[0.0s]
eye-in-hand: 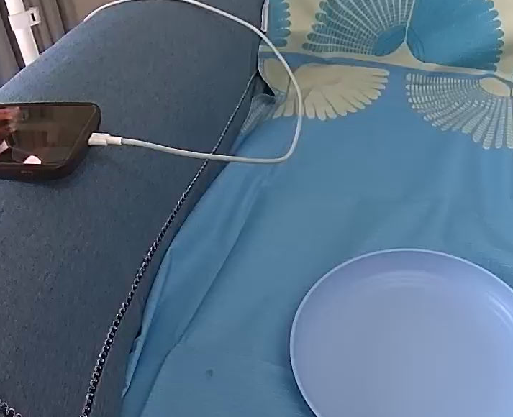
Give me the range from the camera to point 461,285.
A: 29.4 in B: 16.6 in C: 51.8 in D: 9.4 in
B
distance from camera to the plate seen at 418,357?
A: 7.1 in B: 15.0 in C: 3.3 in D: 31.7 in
B
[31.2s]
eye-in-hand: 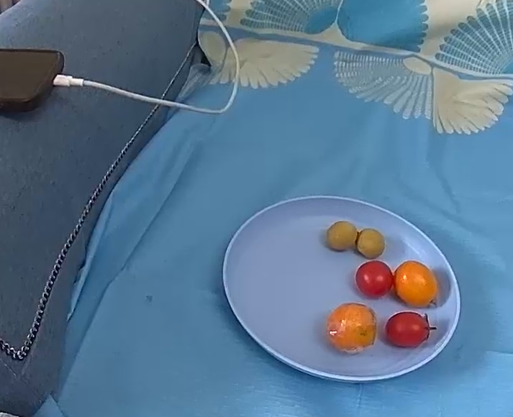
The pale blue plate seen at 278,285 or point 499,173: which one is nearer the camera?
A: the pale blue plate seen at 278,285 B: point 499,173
A
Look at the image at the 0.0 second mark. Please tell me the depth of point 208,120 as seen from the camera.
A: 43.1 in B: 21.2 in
B
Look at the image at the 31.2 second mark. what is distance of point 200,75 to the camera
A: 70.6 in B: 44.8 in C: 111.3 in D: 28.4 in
D
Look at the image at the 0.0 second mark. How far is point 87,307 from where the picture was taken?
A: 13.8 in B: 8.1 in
A
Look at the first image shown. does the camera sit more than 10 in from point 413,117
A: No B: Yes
B
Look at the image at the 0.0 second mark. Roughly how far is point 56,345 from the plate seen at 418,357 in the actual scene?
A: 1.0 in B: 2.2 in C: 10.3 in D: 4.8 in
C
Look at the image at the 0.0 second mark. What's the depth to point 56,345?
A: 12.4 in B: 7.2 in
A
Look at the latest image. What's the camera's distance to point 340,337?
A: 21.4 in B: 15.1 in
B
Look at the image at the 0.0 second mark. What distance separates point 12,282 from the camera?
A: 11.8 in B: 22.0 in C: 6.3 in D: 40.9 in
A
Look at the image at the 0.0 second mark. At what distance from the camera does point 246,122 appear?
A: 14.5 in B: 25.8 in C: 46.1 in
B
